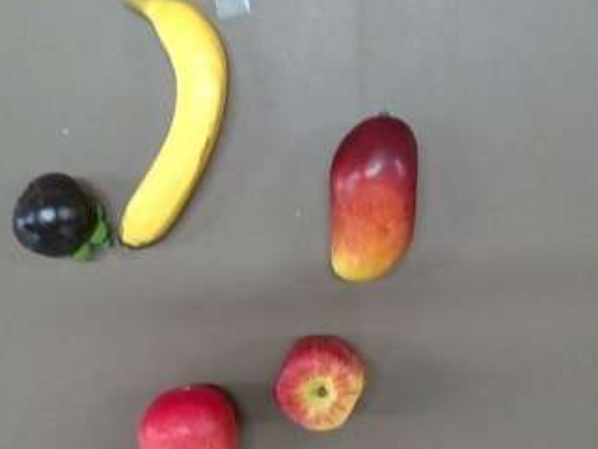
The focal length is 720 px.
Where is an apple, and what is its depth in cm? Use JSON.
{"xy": [321, 379], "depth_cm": 53.4}
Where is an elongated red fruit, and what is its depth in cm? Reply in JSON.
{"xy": [375, 164], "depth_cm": 50.1}
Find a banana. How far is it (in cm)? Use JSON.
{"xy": [189, 38], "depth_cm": 51.1}
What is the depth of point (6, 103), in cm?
55.4
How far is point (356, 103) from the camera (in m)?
0.544
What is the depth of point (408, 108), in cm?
54.3
